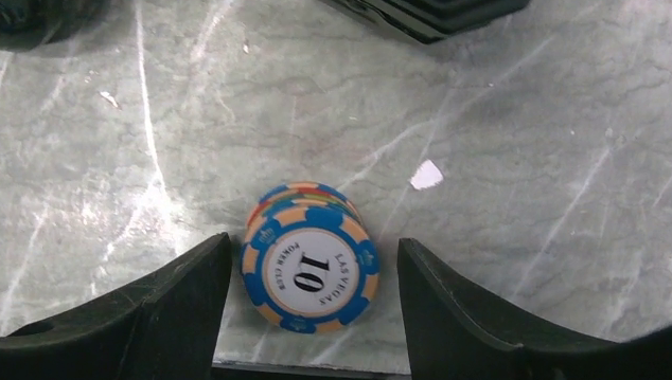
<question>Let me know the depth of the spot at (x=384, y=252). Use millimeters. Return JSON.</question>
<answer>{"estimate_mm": 155}</answer>
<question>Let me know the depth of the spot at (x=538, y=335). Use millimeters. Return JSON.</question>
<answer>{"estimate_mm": 73}</answer>
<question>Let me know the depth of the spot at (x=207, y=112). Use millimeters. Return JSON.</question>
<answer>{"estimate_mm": 144}</answer>
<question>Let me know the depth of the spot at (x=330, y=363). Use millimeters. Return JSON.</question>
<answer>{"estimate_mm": 164}</answer>
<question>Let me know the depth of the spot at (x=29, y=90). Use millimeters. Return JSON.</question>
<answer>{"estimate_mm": 141}</answer>
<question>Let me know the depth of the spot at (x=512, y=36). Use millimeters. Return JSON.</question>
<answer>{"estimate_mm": 140}</answer>
